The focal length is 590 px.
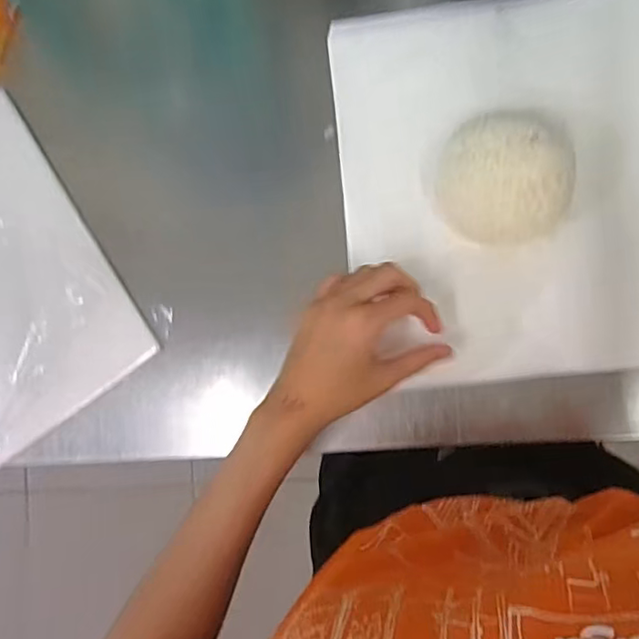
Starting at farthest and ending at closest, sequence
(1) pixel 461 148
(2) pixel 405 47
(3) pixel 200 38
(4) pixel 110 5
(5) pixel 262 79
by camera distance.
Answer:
(5) pixel 262 79
(3) pixel 200 38
(4) pixel 110 5
(2) pixel 405 47
(1) pixel 461 148

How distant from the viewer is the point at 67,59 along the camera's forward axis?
0.640 metres

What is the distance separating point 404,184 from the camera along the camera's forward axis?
0.448 m

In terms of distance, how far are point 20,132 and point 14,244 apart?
0.092m

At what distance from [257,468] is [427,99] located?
0.298 metres

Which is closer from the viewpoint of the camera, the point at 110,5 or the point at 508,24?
the point at 508,24

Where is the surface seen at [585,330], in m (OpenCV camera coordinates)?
(0.187, 0.008, 0.416)

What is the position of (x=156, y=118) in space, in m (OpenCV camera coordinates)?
(-0.191, -0.233, 0.704)

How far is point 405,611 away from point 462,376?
23.4cm

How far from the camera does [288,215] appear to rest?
2.831 feet

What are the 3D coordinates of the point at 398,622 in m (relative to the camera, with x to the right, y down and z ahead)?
(0.029, 0.111, 0.213)

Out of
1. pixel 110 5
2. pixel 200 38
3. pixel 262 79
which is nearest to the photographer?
pixel 110 5

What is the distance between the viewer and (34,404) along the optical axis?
0.462 metres

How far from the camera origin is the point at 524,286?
16.54 inches

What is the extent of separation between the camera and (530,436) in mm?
423

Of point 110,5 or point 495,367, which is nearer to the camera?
point 495,367

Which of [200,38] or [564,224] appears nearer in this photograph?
[564,224]

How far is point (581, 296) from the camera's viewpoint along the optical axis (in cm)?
41.8

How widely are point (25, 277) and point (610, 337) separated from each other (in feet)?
1.467

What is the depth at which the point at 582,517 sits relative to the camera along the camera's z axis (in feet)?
1.037

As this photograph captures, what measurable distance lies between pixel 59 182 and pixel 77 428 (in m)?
0.199

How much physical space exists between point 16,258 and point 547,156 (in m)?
0.407

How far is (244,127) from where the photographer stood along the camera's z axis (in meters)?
0.776
